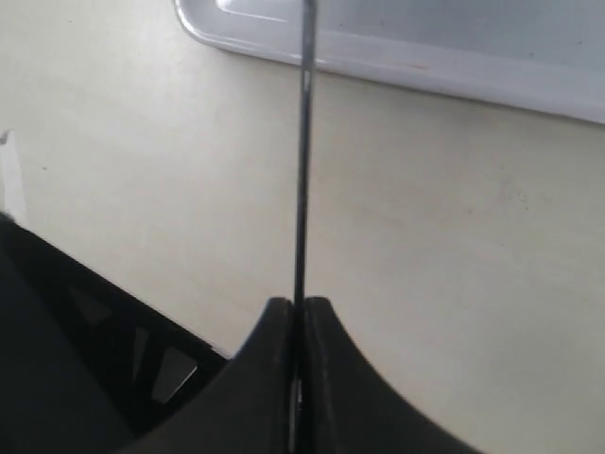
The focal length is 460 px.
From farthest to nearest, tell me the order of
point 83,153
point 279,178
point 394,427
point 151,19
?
point 83,153 → point 151,19 → point 279,178 → point 394,427

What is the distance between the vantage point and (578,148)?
0.172 m

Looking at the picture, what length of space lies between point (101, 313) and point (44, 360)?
0.154 ft

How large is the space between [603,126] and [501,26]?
0.053 m

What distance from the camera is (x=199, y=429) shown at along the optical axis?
6.3 cm

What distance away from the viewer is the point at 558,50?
0.173 m

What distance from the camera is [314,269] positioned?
0.216m

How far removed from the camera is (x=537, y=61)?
0.176 metres

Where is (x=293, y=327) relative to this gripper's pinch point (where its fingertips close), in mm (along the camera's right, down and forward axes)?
(-1, -6, -21)

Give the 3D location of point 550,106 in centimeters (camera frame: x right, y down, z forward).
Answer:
(9.1, -3.7, 17.1)

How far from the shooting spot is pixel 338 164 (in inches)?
8.32

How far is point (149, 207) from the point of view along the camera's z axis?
0.845 ft

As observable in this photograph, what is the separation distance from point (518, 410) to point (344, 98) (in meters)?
0.145

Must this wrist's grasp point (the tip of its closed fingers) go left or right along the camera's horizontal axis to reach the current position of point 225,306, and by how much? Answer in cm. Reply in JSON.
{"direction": "left", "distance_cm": 3.8}

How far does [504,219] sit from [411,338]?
6.2 cm

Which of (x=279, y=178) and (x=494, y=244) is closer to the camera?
(x=494, y=244)

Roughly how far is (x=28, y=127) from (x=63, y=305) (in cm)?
12.1

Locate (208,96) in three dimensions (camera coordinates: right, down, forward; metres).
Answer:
(-0.048, -0.057, 0.241)

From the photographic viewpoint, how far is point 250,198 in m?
0.231

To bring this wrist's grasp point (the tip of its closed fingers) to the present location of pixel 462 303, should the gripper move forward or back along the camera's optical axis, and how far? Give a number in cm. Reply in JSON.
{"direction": "forward", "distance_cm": 6.9}

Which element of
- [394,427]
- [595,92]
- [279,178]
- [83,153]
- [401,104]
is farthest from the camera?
[83,153]

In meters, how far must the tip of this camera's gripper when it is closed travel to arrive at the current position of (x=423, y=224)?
0.095

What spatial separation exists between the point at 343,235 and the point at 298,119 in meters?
0.059

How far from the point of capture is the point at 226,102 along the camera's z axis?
0.237 meters

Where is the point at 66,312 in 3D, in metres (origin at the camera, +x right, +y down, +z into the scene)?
(-0.162, 0.072, 0.324)

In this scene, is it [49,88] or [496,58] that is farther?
[49,88]

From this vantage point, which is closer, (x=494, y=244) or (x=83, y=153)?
(x=494, y=244)
